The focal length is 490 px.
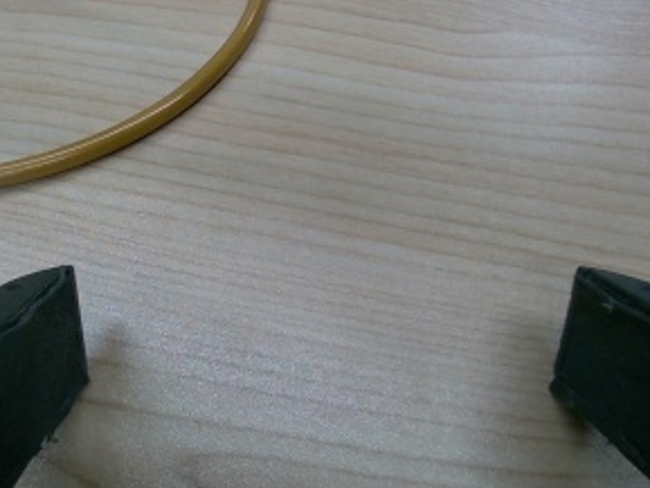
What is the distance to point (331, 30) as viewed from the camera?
0.547 ft

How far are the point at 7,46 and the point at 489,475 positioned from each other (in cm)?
18.6

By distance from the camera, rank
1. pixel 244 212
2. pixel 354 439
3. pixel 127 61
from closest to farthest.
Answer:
pixel 354 439 → pixel 244 212 → pixel 127 61

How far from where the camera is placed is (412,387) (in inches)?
4.34

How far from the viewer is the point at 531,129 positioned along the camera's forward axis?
151 millimetres

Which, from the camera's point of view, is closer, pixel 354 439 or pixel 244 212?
pixel 354 439

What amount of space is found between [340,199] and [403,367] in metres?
0.05

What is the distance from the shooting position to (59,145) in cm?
13.5

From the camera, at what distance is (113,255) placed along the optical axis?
119 millimetres

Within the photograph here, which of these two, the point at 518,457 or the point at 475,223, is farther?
the point at 475,223

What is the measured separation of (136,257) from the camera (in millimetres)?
119

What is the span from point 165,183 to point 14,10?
97 mm

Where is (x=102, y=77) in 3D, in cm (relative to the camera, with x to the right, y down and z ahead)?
(-7.0, -5.3, 14.8)

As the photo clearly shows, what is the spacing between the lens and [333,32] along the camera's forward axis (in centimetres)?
16.6

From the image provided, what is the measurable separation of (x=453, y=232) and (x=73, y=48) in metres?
0.13

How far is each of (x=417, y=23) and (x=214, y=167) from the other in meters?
0.09

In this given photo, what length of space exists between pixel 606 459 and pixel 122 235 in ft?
0.39

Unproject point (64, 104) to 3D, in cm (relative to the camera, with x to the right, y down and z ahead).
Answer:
(-8.0, -4.3, 14.2)

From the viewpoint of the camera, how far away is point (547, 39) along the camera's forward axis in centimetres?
17.2

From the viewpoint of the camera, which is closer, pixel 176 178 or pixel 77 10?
pixel 176 178

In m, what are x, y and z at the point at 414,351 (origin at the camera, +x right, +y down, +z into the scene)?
(0.020, 0.025, 0.115)

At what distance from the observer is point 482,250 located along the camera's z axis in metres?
0.13

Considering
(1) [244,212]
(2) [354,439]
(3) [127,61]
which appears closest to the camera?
(2) [354,439]
